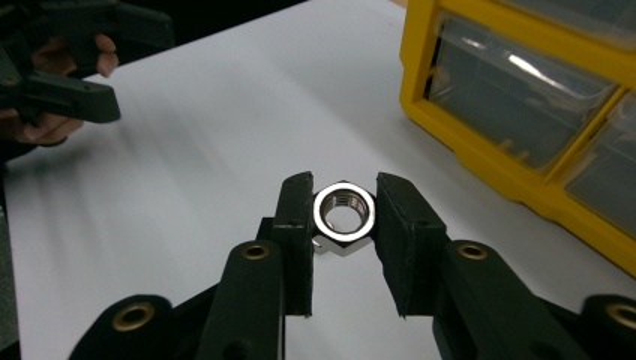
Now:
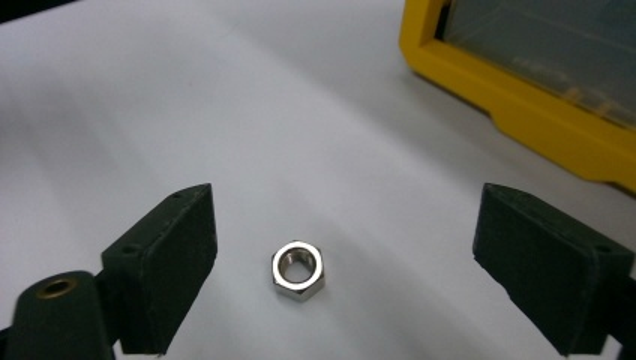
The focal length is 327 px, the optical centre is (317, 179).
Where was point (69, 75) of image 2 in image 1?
[177, 104]
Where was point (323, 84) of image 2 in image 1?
[346, 122]
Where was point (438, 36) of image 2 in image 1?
[425, 97]
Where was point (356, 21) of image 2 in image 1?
[375, 74]
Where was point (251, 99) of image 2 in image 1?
[297, 129]
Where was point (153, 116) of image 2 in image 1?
[233, 137]
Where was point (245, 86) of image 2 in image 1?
[293, 119]
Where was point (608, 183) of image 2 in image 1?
[520, 202]
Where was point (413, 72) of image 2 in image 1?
[408, 118]
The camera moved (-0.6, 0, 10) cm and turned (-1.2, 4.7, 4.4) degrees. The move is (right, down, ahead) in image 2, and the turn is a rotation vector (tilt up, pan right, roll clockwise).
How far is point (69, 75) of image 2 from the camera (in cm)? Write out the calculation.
Match in image 1: (177, 104)
Lens distortion: small
Corrected for the turn = (177, 104) rotated by (1.2, -4.7, -4.4) degrees = (137, 106)
Disparity in x = 137 - 69 = 68 px
Pixels from centre = 137 - 317 = -180 px
Depth = (focal length * move right - pixels from centre * move ahead) / disparity = (327 * (-0.6) - (-180) * 10) / 68 = (-196.2 - (-1800)) / 68 = 1603.8 / 68 = 23.6 cm
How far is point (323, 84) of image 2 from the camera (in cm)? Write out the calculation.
Match in image 1: (346, 122)
Lens distortion: small
Corrected for the turn = (346, 122) rotated by (1.2, -4.7, -4.4) degrees = (314, 114)
Disparity in y = 114 - 84 = 30 px
Pixels from centre = 114 - 179 = -65 px
Depth = (focal length * move down - pixels from centre * move ahead) / disparity = (327 * 0 - (-65) * 10) / 30 = (0 - (-650)) / 30 = 650 / 30 = 21.7 cm
